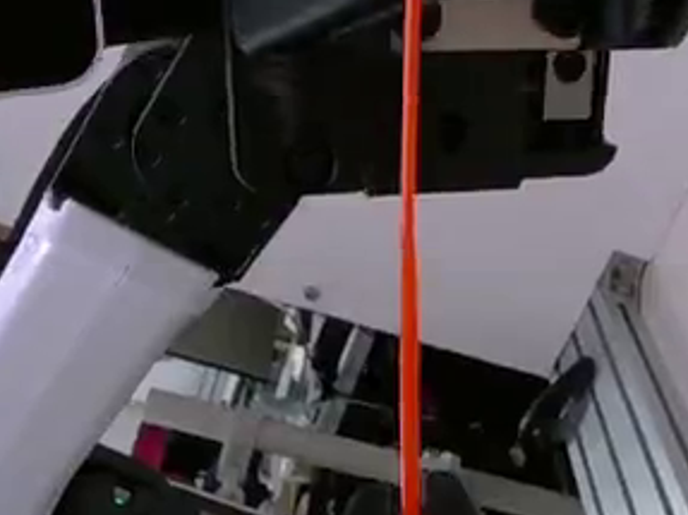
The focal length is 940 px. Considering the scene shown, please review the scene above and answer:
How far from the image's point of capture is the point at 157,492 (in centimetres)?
42.9

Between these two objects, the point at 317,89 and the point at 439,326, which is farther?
the point at 439,326

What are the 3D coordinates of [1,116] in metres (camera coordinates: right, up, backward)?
(-0.295, 0.123, -0.824)

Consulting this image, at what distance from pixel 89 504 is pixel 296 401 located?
1645mm

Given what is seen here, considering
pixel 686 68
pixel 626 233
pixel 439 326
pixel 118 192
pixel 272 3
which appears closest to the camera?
pixel 272 3

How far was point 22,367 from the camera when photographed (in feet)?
1.013

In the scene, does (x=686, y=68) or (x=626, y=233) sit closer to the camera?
(x=686, y=68)

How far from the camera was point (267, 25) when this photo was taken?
0.120m

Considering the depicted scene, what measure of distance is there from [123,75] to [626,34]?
0.149m

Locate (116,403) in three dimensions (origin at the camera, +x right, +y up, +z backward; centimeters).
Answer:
(-7.5, -4.8, -32.0)

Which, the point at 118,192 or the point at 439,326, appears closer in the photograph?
the point at 118,192

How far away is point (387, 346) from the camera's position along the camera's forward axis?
6.495 feet

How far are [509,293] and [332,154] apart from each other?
2.556 feet

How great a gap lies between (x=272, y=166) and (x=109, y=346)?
17.0 cm

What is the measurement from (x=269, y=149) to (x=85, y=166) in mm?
125

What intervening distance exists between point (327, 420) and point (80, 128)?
174.6cm

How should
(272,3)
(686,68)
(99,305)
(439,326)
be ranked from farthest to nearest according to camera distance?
(439,326), (686,68), (99,305), (272,3)

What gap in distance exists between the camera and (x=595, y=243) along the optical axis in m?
0.875

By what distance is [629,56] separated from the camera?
2.564 feet

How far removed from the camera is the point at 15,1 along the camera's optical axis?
0.129 metres

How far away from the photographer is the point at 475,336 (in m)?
0.932

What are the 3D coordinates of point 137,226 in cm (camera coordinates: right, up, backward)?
(-5.7, 0.9, -26.4)

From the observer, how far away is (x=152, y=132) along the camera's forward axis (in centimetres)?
23.9
